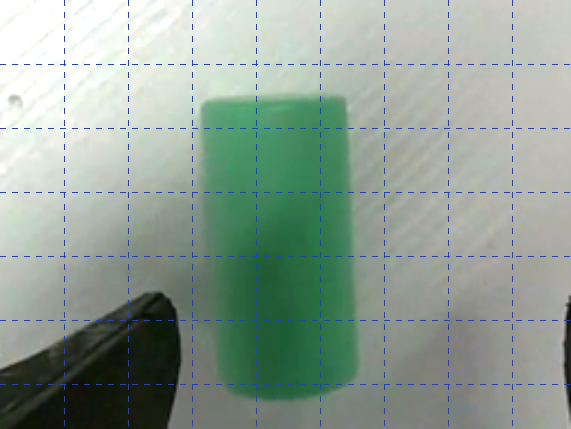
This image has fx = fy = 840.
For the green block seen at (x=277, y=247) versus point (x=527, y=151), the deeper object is point (x=527, y=151).
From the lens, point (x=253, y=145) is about 163 mm away.
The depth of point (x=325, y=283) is 172 mm.
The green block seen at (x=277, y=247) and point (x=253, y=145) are 20 mm apart.
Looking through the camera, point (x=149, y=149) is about 182 mm away.
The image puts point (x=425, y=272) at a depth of 196 mm.
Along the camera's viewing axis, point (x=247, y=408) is 194 mm out.
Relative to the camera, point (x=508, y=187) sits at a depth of 196 mm.
